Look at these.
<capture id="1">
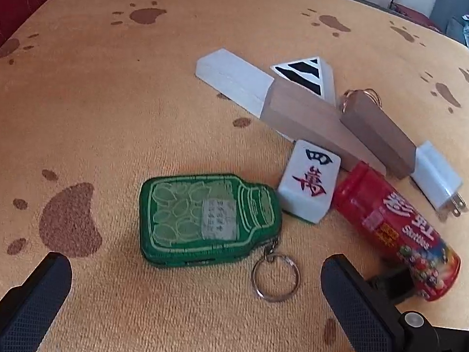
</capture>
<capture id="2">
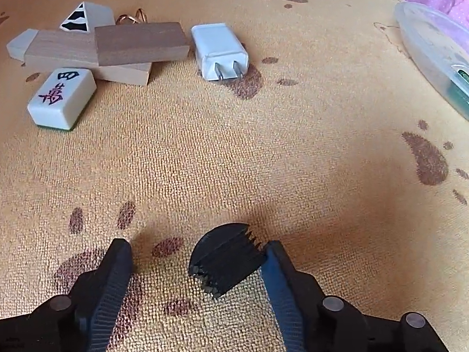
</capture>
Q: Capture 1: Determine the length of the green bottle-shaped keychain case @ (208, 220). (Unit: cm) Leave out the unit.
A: 6.5
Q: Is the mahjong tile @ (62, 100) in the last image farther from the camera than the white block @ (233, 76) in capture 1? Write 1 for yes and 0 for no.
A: 0
